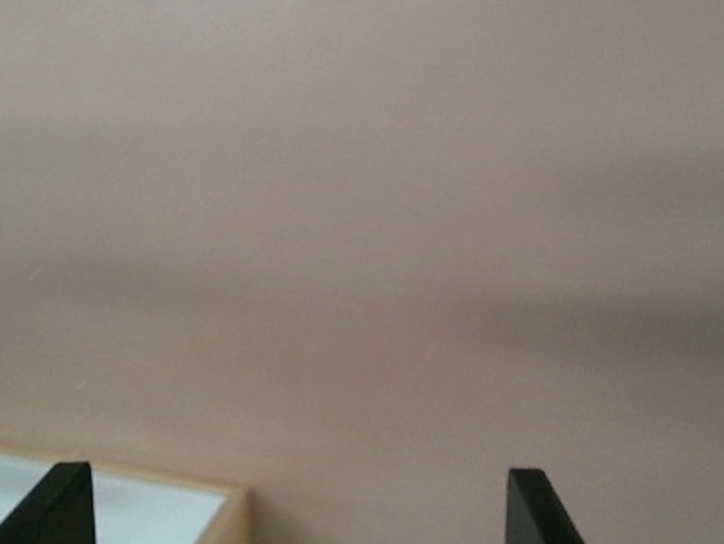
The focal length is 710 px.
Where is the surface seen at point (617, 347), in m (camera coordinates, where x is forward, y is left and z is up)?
(0.450, -0.161, -0.047)

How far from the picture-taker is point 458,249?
1.486 feet

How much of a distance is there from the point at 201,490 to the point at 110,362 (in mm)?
116

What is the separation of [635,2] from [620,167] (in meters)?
0.09

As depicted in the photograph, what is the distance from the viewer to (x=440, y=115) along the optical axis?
1.415 feet

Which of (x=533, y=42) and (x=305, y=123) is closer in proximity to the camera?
(x=533, y=42)

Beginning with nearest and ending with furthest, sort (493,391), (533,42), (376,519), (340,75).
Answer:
(533,42)
(340,75)
(493,391)
(376,519)

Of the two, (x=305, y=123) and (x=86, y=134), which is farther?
(x=86, y=134)

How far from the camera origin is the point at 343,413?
50.2cm

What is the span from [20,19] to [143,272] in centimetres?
19.3

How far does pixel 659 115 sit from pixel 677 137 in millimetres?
17

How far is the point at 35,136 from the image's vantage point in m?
0.49

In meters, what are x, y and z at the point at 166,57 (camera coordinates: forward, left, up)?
(0.455, 0.129, 0.142)

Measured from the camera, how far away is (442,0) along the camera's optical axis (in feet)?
1.35

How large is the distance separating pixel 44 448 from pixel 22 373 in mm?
64

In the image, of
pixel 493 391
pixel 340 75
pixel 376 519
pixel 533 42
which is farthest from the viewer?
pixel 376 519

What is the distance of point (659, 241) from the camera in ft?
1.40

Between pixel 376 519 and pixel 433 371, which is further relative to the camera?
pixel 376 519

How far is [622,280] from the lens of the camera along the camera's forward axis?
438 millimetres

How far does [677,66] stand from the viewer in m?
0.40

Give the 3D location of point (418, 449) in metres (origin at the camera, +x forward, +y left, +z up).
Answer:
(0.499, -0.039, -0.123)

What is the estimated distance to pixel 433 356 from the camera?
0.48m

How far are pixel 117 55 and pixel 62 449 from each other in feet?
1.02
